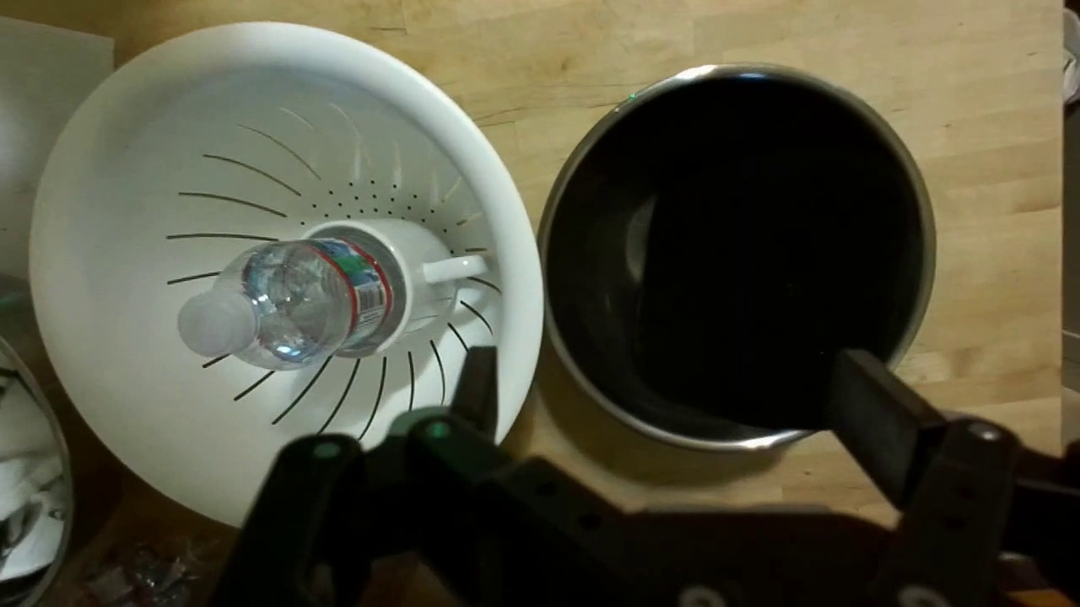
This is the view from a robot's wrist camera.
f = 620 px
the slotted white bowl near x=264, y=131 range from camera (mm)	384
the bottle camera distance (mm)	289
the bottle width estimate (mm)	62
